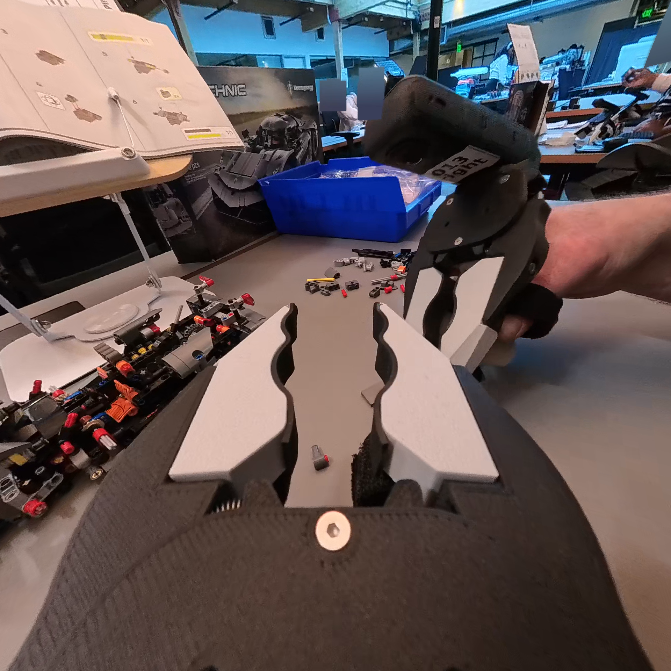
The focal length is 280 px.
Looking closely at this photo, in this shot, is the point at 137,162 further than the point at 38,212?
No

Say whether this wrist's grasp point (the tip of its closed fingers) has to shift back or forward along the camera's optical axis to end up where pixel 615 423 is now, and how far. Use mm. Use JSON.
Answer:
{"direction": "forward", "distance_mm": 36}

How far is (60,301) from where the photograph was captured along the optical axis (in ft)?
1.477

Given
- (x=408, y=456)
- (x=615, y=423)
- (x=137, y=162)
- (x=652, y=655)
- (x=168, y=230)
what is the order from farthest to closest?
1. (x=168, y=230)
2. (x=137, y=162)
3. (x=615, y=423)
4. (x=652, y=655)
5. (x=408, y=456)

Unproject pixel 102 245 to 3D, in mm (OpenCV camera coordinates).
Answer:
(-780, -302, 942)

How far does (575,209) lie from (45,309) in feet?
2.137

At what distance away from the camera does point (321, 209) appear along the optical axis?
50.0cm

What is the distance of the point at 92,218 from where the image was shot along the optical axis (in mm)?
895

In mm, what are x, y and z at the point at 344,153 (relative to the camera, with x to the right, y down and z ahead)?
(72, -1517, 2353)

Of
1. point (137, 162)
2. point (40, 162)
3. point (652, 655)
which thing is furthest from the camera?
point (137, 162)

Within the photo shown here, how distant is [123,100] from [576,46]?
7.085 metres

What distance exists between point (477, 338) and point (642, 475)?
0.410 ft

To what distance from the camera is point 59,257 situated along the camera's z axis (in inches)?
34.29

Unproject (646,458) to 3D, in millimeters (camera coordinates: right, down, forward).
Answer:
(187, 74, 169)

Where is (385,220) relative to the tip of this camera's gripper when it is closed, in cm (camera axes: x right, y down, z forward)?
(8.0, -17.0, 30.4)

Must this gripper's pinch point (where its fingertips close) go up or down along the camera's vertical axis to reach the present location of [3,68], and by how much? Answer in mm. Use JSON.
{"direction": "up", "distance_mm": 214}

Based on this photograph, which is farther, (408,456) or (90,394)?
(90,394)

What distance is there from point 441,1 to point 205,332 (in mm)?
1634

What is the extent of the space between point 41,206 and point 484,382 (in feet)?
1.383

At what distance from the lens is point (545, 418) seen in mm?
197

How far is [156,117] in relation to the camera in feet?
1.037

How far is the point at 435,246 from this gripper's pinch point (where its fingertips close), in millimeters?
100

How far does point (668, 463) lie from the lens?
0.543 feet

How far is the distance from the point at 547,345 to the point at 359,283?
21.8cm

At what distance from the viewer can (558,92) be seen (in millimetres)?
4065

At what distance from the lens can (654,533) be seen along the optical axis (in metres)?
0.141

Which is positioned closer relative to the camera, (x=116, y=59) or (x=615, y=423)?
(x=615, y=423)
